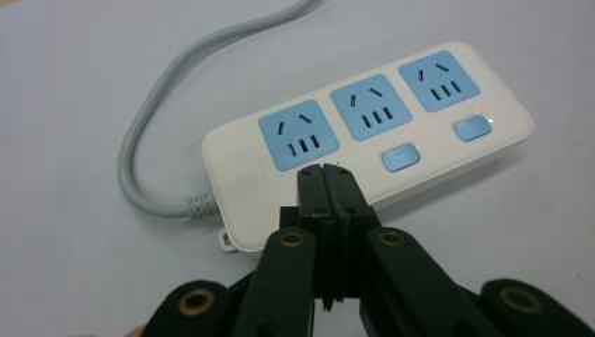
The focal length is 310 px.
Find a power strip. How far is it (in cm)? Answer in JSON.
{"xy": [414, 122], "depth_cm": 15.8}
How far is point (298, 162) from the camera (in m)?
0.15
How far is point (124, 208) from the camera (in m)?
0.18
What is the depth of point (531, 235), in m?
0.16
